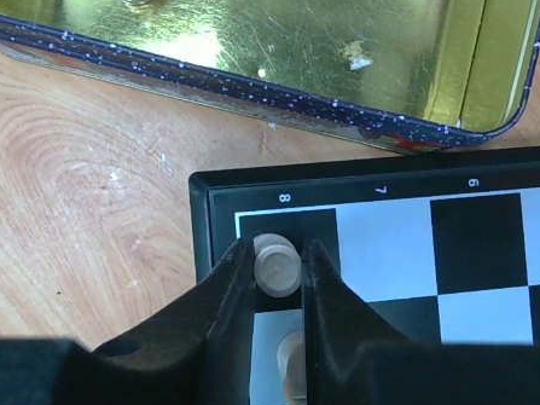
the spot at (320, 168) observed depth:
170 mm.
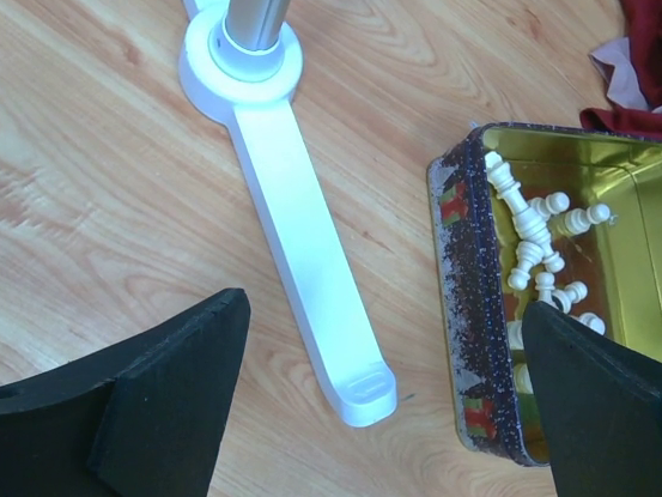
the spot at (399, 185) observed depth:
297 mm.
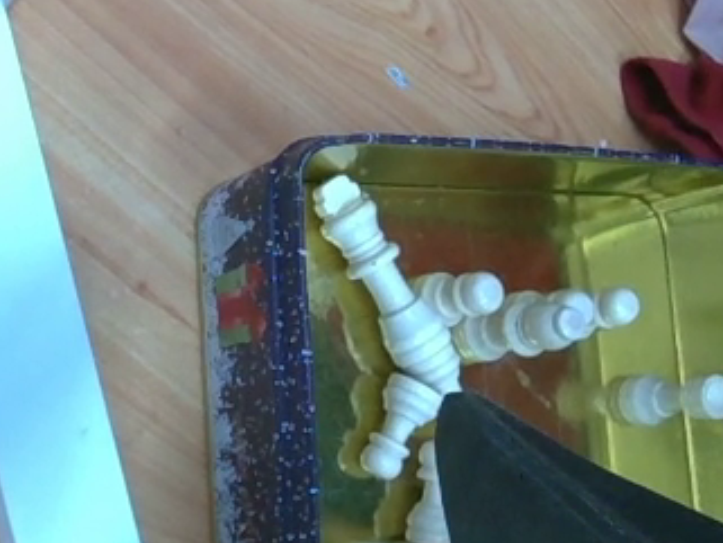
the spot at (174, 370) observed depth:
253 mm.
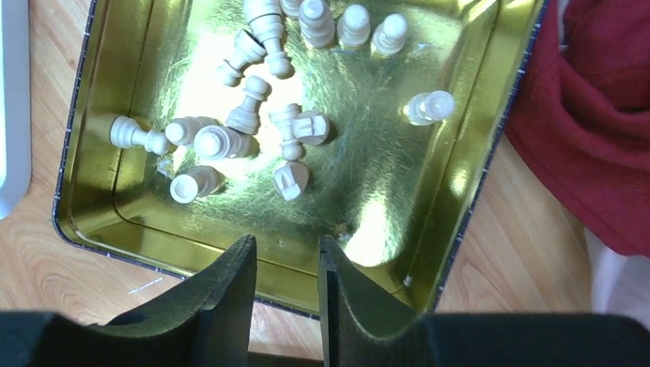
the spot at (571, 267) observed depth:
226 mm.
